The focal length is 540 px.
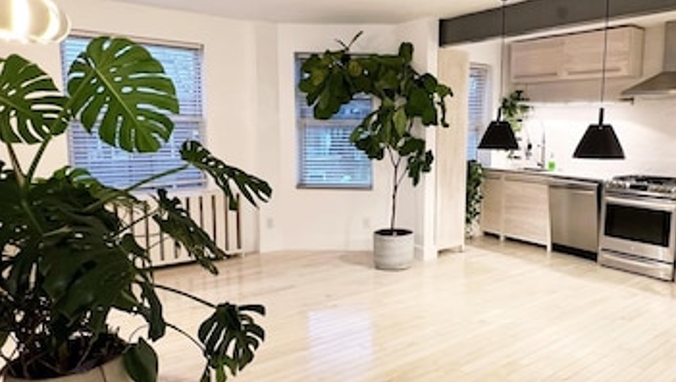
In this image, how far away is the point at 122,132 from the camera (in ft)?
7.01

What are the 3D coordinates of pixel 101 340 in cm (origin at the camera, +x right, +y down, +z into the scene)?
(-92, 60, 231)

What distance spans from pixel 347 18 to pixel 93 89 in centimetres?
367

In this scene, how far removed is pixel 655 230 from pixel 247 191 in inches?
153

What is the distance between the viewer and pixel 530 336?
336 centimetres

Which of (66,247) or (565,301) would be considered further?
(565,301)

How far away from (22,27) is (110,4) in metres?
1.90

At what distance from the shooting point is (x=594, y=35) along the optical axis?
5288 mm

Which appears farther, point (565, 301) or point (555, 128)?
point (555, 128)

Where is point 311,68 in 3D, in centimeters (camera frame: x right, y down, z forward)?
(-21, -111, 514)

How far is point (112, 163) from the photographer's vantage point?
17.1ft

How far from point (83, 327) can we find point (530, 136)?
563 centimetres

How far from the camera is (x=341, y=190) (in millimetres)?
5891

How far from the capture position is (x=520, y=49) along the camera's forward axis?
6.21 meters

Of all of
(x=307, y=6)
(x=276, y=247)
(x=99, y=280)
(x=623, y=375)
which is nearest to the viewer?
(x=99, y=280)

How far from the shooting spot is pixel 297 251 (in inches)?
233

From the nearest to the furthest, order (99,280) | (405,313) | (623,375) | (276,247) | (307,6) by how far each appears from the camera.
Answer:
(99,280), (623,375), (405,313), (307,6), (276,247)

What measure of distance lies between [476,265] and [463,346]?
2.06 meters

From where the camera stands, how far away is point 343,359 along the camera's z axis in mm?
3190

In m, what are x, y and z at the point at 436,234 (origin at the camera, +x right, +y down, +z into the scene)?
(1.05, 0.46, 5.56)

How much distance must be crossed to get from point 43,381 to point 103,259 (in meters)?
0.64

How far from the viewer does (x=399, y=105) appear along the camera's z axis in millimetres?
5144

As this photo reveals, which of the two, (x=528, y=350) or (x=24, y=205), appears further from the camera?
(x=528, y=350)
